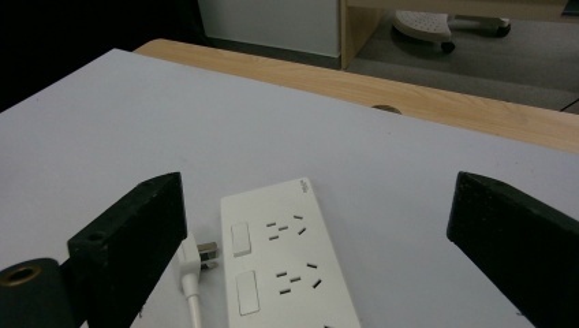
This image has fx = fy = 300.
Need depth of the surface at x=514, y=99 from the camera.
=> 126.3 cm
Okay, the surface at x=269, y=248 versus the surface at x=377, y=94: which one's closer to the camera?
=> The surface at x=269, y=248
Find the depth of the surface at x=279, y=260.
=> 22.6 cm
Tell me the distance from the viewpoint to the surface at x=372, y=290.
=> 22.7 cm
